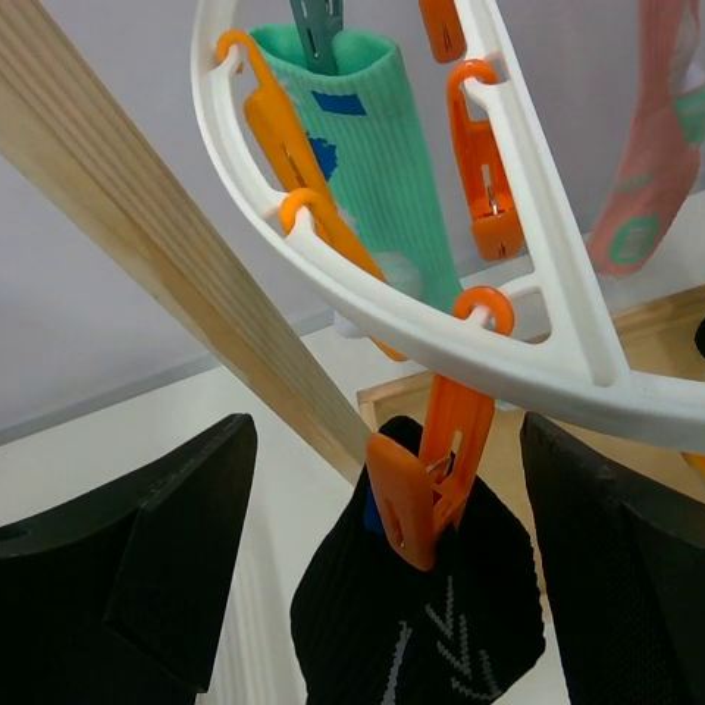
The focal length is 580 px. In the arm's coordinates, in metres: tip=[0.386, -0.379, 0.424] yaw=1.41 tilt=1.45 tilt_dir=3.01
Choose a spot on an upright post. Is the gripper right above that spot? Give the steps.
Upright post: pixel (152, 235)
Where the gripper would land: (513, 632)
Gap right in the picture ≈ -0.072 m
Gap up in the picture ≈ 0.068 m
Picture right, in the arm's axes = (cos(yaw), sin(yaw)) = (cos(1.41), sin(1.41)) = (0.160, 0.987)
Picture up, in the arm's axes = (-sin(yaw), cos(yaw)) = (-0.987, 0.160)
Move = gap right × picture right + gap up × picture up = -0.072 × (0.160, 0.987) + 0.068 × (-0.987, 0.160) = (-0.079, -0.060) m
New position = tip + move = (0.386, -0.379) + (-0.079, -0.060) = (0.307, -0.439) m
Distance to move = √((-0.079)² + (-0.060)²) = 0.099 m
Lined up (within 0.02 m)? 0.099 ≥ 0.02, so no
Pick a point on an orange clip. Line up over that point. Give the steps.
Orange clip: pixel (431, 470)
Where the gripper would land: (513, 632)
Gap right in the picture ≈ 0.014 m (measured in the arm's xy plane; from this camera angle, the point appears left of the landing spot)
Gap up in the picture ≈ -0.016 m (measured in the arm's xy plane; from this camera angle, the point appears above the landing spot)
Picture right, in the arm's axes = (cos(yaw), sin(yaw)) = (cos(1.41), sin(1.41)) = (0.160, 0.987)
Picture up, in the arm's axes = (-sin(yaw), cos(yaw)) = (-0.987, 0.160)
Move = gap right × picture right + gap up × picture up = 0.014 × (0.160, 0.987) + (-0.016) × (-0.987, 0.160) = (0.018, 0.011) m
New position = tip + move = (0.386, -0.379) + (0.018, 0.011) = (0.404, -0.368) m
Distance to move = √(0.018² + 0.011²) = 0.021 m
Already lined up (within 0.02 m)? 0.021 ≥ 0.02, so no
